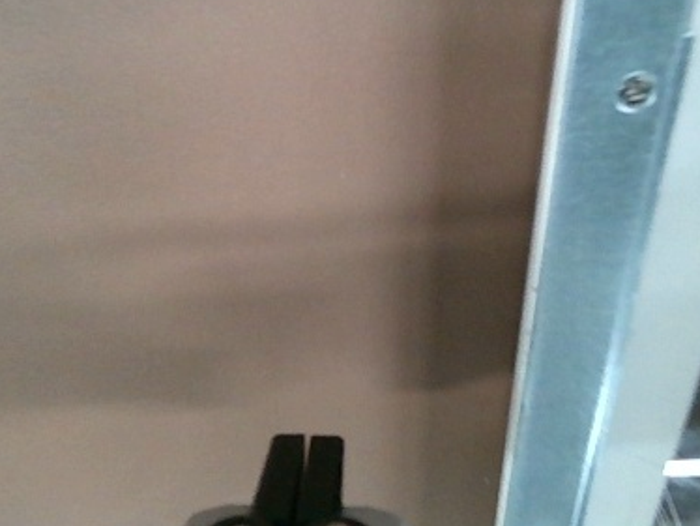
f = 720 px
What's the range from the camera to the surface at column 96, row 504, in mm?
228 mm
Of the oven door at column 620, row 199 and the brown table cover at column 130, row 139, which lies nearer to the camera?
the oven door
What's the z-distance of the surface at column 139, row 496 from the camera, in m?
0.227 m
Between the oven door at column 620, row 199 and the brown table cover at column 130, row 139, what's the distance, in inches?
4.1 in
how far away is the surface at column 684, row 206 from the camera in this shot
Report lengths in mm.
134 mm
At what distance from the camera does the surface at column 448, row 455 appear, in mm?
223 mm
